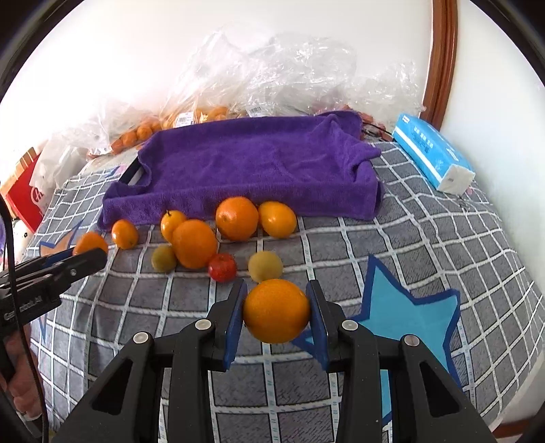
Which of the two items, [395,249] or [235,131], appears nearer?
[395,249]

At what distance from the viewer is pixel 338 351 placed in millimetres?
65

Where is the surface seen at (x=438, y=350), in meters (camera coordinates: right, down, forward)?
(0.137, 0.100, 0.116)

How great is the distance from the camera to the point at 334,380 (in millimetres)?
113

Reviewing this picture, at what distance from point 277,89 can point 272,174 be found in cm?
20.3

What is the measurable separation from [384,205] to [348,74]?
0.800 ft

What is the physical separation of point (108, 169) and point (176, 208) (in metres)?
0.29

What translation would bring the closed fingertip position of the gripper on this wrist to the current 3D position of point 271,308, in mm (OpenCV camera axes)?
(-4, -2, -39)

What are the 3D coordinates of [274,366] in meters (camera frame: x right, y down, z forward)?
(-0.002, 0.091, 0.121)

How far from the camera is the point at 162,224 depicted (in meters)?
0.18

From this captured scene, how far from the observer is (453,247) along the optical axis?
18.0cm

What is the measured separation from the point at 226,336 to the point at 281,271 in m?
0.10

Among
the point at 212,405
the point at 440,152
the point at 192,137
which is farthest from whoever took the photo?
the point at 192,137

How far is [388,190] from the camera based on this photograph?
0.789 feet

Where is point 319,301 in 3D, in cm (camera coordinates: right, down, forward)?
(2.0, 3.2, 9.1)

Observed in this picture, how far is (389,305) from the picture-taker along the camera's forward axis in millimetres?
150

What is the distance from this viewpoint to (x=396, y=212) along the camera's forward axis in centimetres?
21.0

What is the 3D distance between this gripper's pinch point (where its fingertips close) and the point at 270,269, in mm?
34

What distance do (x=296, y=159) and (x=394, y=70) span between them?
359 mm

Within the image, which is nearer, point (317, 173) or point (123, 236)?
point (123, 236)

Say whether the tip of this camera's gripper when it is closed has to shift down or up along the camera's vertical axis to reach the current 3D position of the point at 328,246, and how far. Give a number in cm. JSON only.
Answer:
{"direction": "up", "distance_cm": 2.3}

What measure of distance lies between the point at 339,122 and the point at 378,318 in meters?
0.32

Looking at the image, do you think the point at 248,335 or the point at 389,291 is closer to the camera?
the point at 248,335

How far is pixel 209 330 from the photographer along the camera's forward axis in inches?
2.77

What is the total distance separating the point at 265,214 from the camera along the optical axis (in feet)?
0.63

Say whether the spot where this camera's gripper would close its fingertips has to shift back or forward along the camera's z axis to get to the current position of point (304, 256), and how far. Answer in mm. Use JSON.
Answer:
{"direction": "forward", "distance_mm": 58}

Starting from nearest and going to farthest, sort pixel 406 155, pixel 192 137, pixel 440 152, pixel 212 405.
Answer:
pixel 212 405, pixel 440 152, pixel 406 155, pixel 192 137
